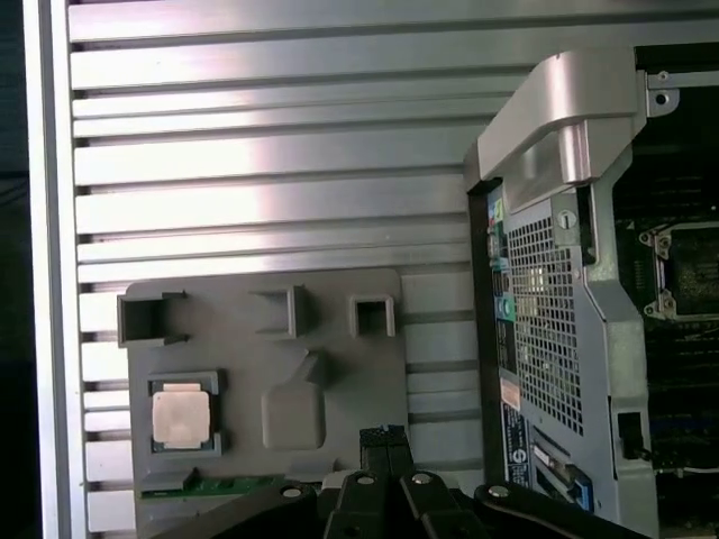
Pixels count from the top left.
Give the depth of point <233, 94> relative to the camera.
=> approximately 36.4 cm
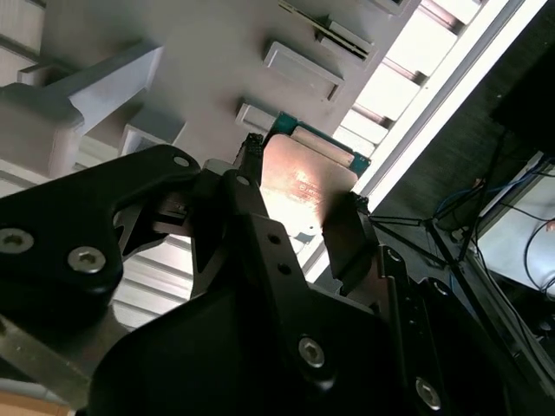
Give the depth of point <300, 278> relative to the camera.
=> approximately 7.9 cm
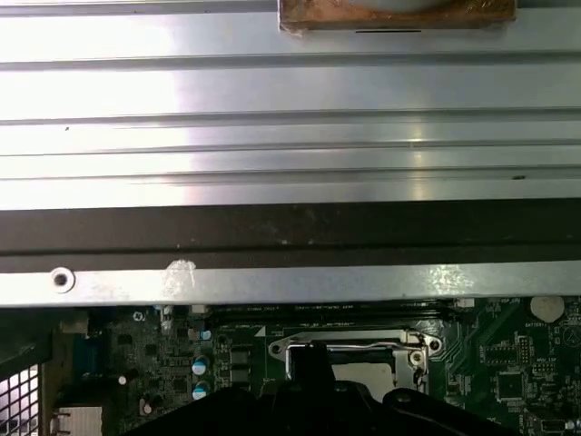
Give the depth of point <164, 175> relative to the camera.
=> approximately 24.8 cm
